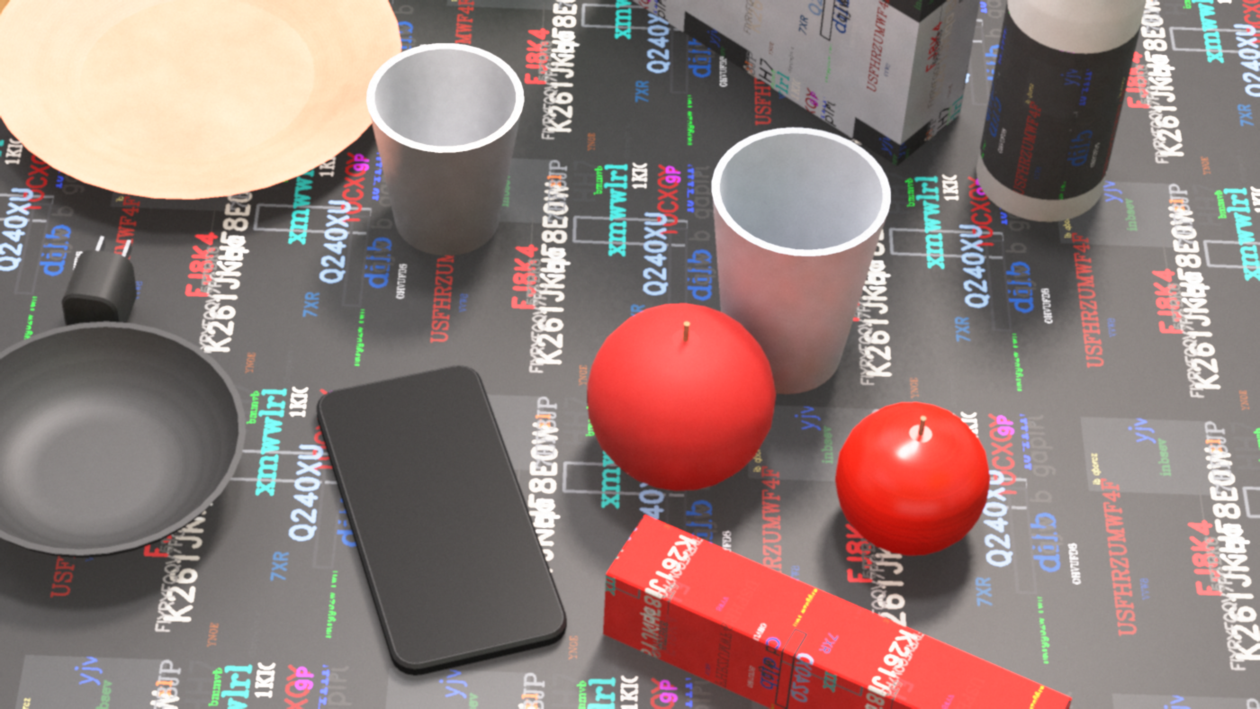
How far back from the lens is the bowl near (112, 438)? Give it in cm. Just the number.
127
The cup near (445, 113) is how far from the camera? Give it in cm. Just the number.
136
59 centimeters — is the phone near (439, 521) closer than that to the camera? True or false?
false
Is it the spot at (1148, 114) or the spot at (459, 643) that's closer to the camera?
spot at (459, 643)
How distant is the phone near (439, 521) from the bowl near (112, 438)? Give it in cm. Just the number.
15
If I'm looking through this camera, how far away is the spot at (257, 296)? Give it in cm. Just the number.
134
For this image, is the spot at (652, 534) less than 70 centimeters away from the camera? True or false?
false
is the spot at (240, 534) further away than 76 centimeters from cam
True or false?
true
